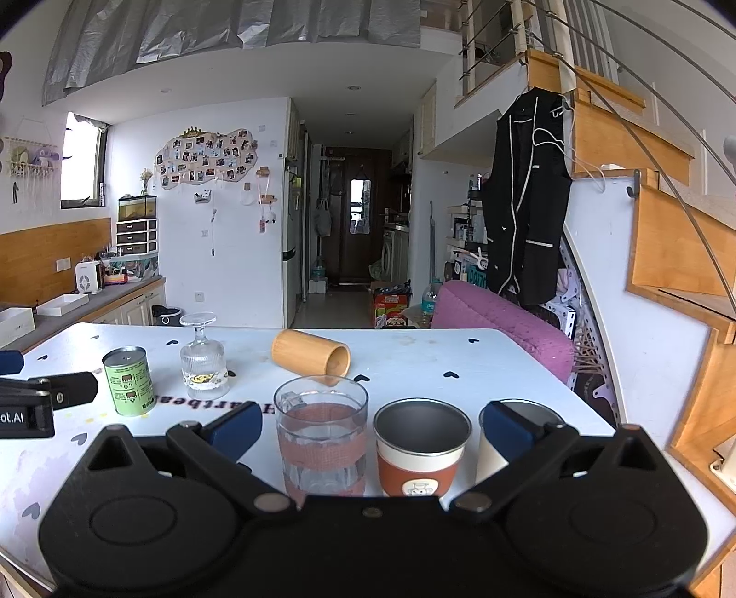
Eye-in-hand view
The additional distance from the camera to point (172, 159), beyond point (463, 378), is 163.6cm.
In this image, point (261, 292) is behind point (239, 382) by roughly 210.3cm.
The estimated depth of point (232, 433) from the camera is 9.8cm.
The 3D distance between point (331, 335) and point (239, 382) comes to 27.3cm.
